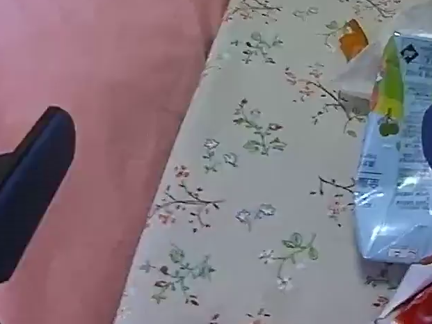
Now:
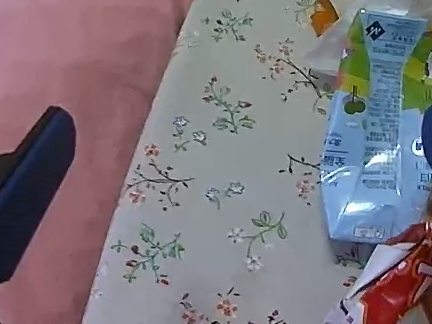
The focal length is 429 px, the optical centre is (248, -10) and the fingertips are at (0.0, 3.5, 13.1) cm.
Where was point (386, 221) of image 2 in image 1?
[420, 241]
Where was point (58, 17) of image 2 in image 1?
[87, 37]
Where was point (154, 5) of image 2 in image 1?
[183, 27]
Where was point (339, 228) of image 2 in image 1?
[373, 249]
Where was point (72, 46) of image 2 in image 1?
[102, 67]
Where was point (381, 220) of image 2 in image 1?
[415, 241]
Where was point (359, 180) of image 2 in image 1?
[392, 201]
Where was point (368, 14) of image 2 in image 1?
[402, 38]
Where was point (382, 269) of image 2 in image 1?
[416, 288]
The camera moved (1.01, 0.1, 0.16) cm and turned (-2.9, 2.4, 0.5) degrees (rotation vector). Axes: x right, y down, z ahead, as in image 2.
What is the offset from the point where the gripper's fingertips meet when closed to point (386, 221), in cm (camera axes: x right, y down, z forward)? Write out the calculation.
In image 1: (420, 241)
Lens distortion: too large to triangulate
Estimated depth ≈ 17.4 cm
Right of the camera ≈ 6.5 cm
Down from the camera ≈ 10.9 cm
Offset = (right, down, depth) - fingertips = (6.5, 10.9, 17.4) - (0.0, 3.5, 13.1) = (6.5, 7.4, 4.3) cm
Would the fingertips close on that exact spot? no
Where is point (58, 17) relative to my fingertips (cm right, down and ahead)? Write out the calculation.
In image 1: (87, 37)
Lens distortion: too large to triangulate
Estimated depth ≈ 32.4 cm
Right of the camera ≈ -15.5 cm
Down from the camera ≈ 2.2 cm
Offset = (right, down, depth) - fingertips = (-15.5, 2.2, 32.4) - (0.0, 3.5, 13.1) = (-15.5, -1.3, 19.3) cm
Would the fingertips close on that exact spot? no
